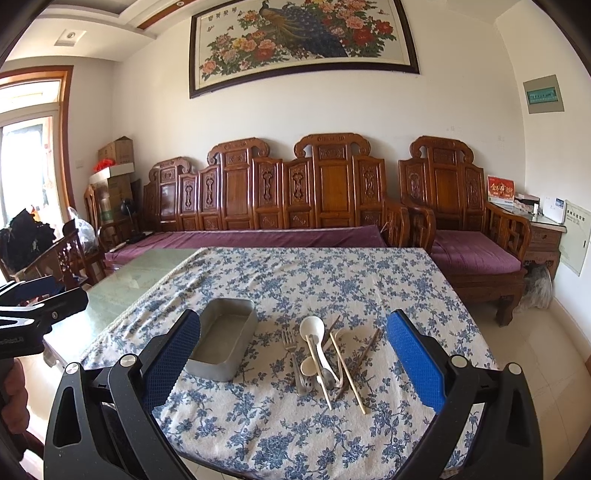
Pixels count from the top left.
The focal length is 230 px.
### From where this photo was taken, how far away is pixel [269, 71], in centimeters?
137.8

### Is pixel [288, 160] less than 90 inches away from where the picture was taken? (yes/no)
yes

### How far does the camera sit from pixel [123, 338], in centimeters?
44.0

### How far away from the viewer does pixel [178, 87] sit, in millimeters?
1536

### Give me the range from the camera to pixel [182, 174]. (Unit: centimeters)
175.5

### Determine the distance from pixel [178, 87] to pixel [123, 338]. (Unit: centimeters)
205.9

